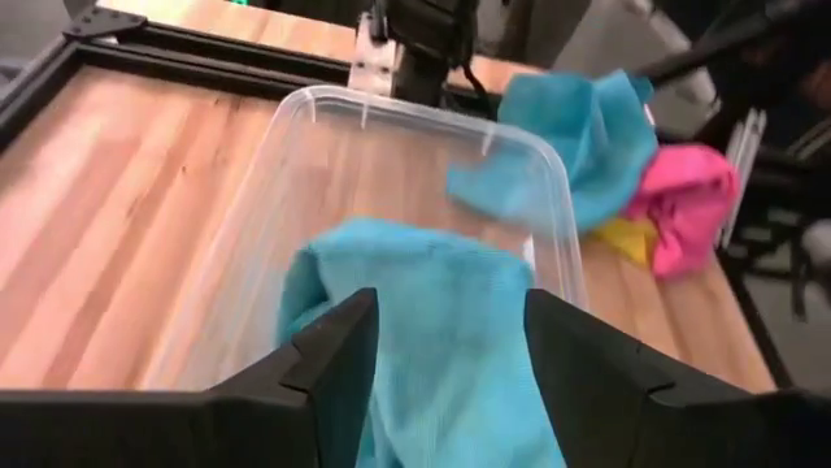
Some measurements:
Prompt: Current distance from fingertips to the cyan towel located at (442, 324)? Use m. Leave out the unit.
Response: 0.123

